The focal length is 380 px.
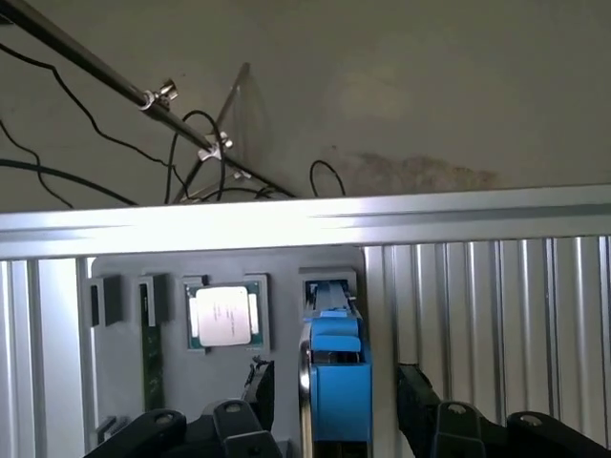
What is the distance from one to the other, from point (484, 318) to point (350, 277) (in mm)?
120

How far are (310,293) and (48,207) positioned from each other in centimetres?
124.0

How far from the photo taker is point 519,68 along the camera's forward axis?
3.697ft

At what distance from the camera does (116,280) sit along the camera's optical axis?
282 millimetres

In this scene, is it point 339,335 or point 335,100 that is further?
point 335,100

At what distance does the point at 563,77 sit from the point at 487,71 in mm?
226

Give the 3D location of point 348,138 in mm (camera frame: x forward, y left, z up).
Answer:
(1146, -135, 289)

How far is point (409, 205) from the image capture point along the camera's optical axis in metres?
0.286

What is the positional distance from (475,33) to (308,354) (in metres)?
1.306

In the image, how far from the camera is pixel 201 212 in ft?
0.952

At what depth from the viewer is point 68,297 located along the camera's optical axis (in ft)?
0.964

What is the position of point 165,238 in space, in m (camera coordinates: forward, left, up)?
(0.291, 0.108, -0.004)

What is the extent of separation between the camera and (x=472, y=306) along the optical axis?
0.932 ft

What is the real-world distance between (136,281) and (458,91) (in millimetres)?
1150

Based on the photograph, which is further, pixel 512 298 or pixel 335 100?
pixel 335 100

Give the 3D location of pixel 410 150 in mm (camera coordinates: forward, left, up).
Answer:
(1137, -319, 252)

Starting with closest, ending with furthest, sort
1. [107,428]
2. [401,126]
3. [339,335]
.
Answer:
[339,335]
[107,428]
[401,126]

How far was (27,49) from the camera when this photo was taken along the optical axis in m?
1.191

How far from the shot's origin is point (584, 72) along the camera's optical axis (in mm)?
1114

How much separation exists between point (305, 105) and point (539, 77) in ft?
2.333

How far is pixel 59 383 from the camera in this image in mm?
294

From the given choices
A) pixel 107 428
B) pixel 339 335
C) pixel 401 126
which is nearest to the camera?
pixel 339 335

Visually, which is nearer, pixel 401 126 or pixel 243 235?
pixel 243 235
